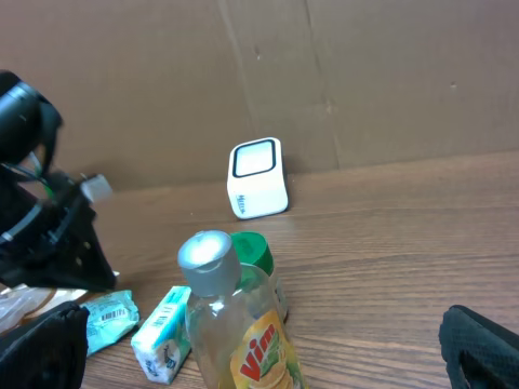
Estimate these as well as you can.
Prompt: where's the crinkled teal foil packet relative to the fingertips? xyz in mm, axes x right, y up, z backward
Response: (-175, -100, -290)

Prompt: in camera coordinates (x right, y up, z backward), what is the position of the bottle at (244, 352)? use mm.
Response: (-16, -90, -197)

